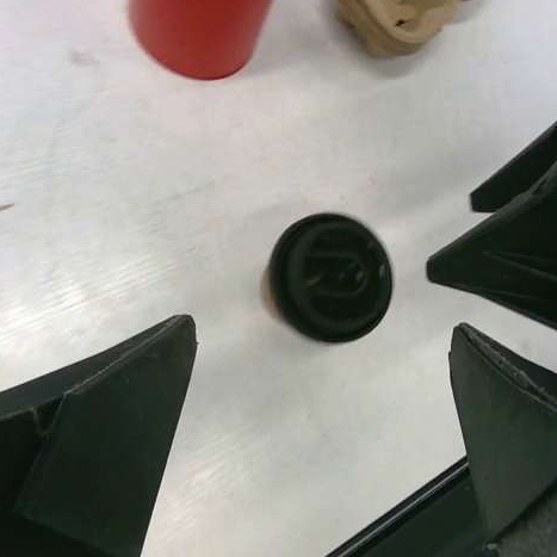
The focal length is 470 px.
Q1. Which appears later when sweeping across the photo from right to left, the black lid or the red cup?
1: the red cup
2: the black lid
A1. 1

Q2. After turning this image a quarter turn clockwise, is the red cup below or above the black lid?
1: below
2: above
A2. 2

